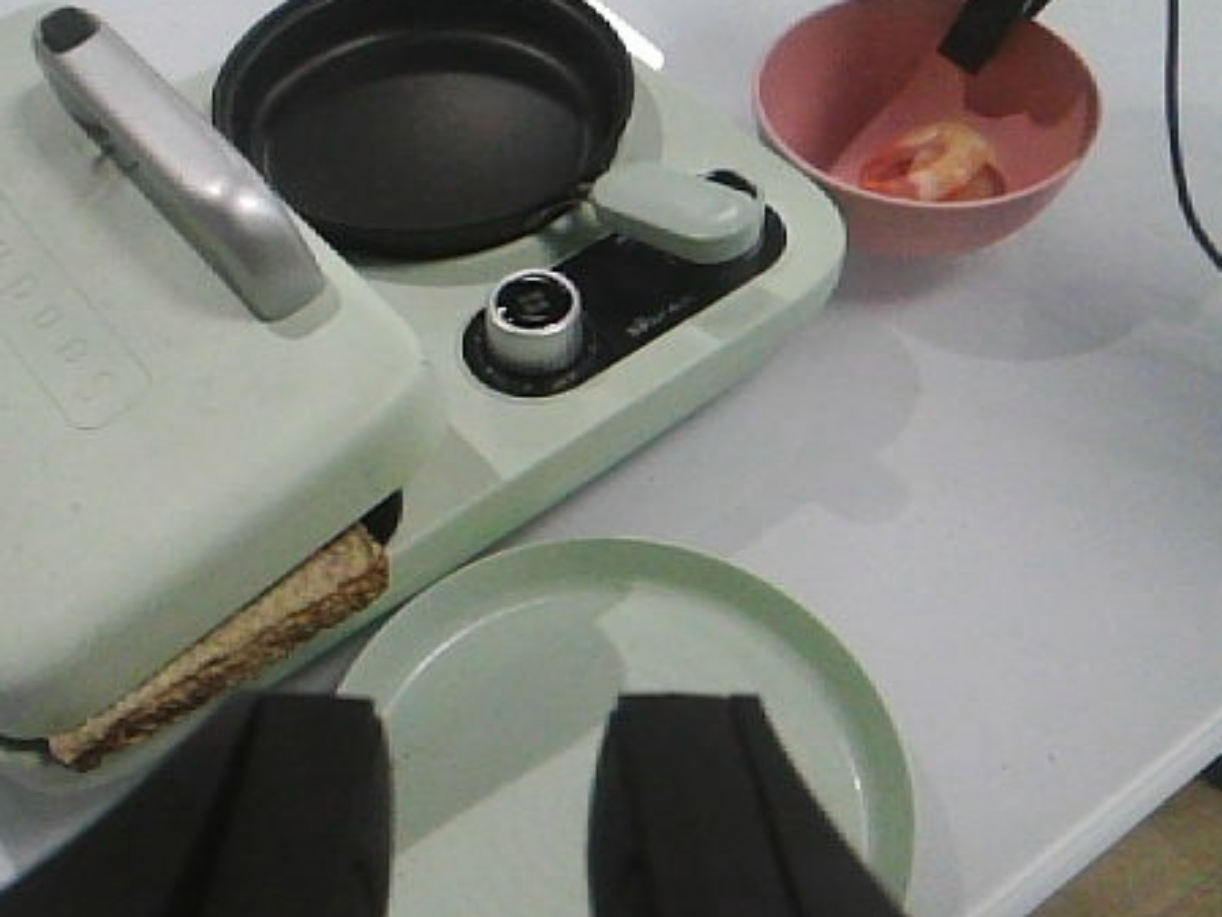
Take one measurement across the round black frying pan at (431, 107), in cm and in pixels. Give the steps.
Actual span ≈ 16.4 cm
Opposite edges: (213, 110), (630, 110)
Span in the image = 630 - 213 = 417 px
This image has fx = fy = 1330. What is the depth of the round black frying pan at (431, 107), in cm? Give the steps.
Depth = focal length × actual span / span in the image = 1330 × 16.4 / 417 = 52.3 cm
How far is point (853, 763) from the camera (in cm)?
42.6
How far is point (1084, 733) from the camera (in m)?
0.44
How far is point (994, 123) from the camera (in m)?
0.58
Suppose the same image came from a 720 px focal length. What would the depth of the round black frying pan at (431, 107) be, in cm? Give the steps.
Depth = focal length × actual span / span in the image = 720 × 16.4 / 417 = 28.3 cm
